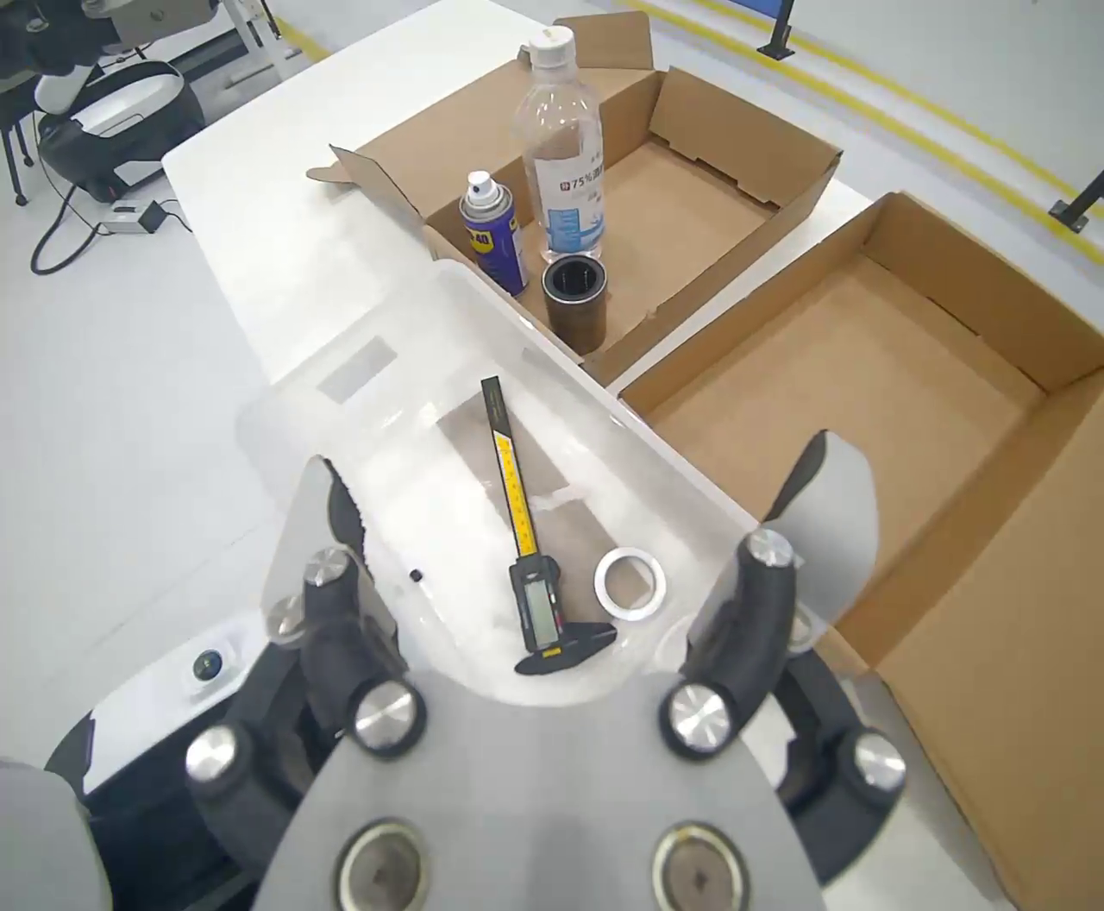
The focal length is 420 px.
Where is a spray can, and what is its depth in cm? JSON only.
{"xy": [488, 213], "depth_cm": 32.0}
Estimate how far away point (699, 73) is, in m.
1.848
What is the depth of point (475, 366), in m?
0.380
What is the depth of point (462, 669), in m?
0.289
